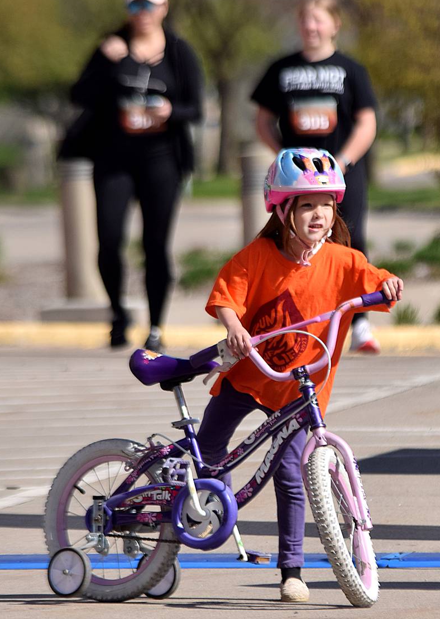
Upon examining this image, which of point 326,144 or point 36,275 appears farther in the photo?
point 36,275

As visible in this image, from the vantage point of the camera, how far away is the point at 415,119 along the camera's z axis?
31485 mm

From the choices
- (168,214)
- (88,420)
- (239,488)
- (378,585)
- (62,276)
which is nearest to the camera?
(378,585)

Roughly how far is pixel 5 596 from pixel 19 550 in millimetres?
1127

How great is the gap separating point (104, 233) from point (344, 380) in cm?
228

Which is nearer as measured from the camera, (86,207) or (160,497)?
(160,497)

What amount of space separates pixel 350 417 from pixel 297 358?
17.6ft

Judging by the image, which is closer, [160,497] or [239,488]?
[160,497]

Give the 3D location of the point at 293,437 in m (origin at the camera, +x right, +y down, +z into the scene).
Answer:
(0.23, 0.39, 8.44)

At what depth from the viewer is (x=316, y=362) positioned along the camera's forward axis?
845 cm

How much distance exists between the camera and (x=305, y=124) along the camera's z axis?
16.3 metres

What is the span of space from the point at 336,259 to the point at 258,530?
5.57ft

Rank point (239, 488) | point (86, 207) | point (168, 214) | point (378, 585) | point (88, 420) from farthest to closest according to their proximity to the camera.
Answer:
point (86, 207)
point (168, 214)
point (88, 420)
point (239, 488)
point (378, 585)

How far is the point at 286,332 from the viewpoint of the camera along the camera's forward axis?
845 centimetres

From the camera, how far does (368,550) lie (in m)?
8.30

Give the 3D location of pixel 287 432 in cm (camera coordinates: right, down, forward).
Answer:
(21, 38, 839)

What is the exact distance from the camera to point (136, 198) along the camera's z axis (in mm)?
17719

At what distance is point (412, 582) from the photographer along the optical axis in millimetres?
8711

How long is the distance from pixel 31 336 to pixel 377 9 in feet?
72.2

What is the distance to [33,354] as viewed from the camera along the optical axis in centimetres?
1934

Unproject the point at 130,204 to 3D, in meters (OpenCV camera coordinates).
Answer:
(-0.57, -0.67, 17.63)

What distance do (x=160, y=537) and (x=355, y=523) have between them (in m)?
0.66

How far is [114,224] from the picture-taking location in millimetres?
17406
